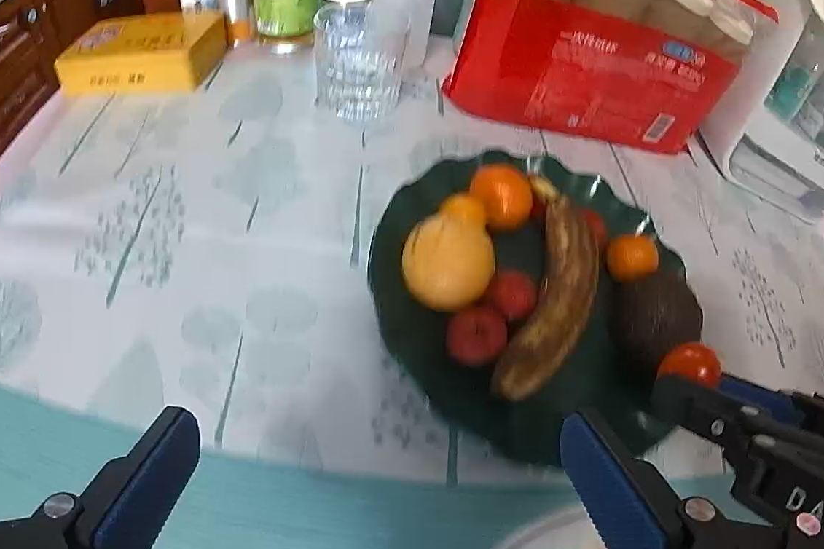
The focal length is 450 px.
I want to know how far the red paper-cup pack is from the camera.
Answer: 11.3 in, roughly.
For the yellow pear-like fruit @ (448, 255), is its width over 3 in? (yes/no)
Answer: No
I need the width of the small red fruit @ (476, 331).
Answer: I'd say 1.3 in.
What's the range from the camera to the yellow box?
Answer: Depth: 14.1 in.
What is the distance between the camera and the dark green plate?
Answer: The depth is 10.1 in.
